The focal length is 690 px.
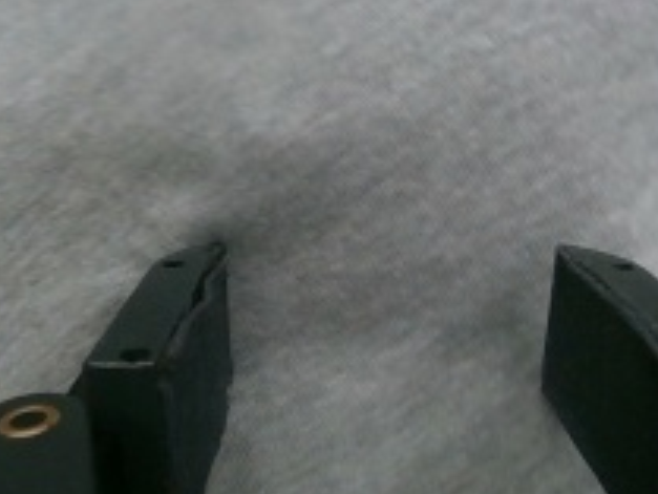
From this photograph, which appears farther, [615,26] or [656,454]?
[615,26]

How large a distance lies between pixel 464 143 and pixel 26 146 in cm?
6.7

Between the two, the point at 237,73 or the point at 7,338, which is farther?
the point at 237,73

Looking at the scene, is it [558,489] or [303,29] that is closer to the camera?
[558,489]

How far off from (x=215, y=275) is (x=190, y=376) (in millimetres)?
18

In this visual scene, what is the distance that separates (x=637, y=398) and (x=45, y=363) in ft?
0.241

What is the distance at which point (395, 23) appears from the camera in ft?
0.397

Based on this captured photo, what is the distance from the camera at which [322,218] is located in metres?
0.099

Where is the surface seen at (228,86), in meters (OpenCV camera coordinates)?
(-0.018, -0.028, 0.119)

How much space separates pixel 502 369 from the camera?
0.097 metres

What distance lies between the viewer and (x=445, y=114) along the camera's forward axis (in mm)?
120

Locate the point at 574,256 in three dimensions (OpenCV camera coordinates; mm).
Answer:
(33, 1, 92)

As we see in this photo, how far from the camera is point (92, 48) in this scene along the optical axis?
0.123 metres

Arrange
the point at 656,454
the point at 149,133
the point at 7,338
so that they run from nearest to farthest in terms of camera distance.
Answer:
the point at 656,454 → the point at 7,338 → the point at 149,133

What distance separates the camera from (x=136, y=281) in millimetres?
96

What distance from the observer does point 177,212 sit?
0.098 metres

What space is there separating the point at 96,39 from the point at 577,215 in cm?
8.8

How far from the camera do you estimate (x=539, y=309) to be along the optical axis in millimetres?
101

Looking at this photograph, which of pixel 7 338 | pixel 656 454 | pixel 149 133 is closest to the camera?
pixel 656 454

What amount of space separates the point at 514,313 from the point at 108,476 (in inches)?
2.37

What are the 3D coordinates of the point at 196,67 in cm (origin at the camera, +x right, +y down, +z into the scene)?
(-2.3, -3.2, 12.1)

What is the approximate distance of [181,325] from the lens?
7.7 cm
